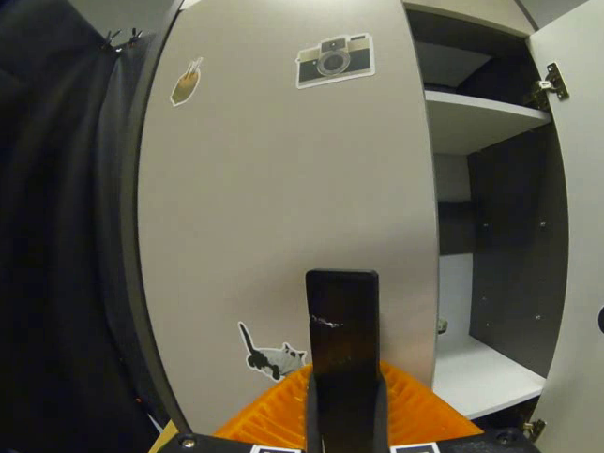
Guess how far the spot at column 180, row 58 is from the lens. -> Roughly 170 millimeters from the viewpoint.
What distance is the spot at column 181, row 126 from the camera at? -> I'd estimate 163 millimeters.
If I'm looking through this camera, how far away is the spot at column 142, row 208? -> That's 172 millimeters.
Quick check: how far is the spot at column 180, row 58 from the spot at column 154, row 334? -> The distance is about 213 millimeters.
Checking: how far is the spot at column 255, row 41 from my camera right now? -> The depth is 154 millimeters.
